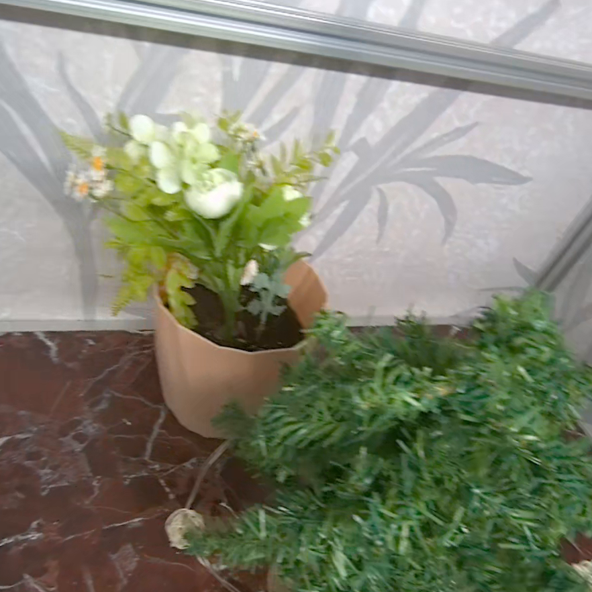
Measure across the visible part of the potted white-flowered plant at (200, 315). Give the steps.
Physical size ~ 32.5 cm
Opposite edges: (199, 119), (201, 433)
Size in pixels = sqrt((201 - 199)**2 + (433 - 119)**2) = 314 px
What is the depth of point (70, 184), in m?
0.354
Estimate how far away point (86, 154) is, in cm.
37.5
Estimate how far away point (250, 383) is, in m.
0.477
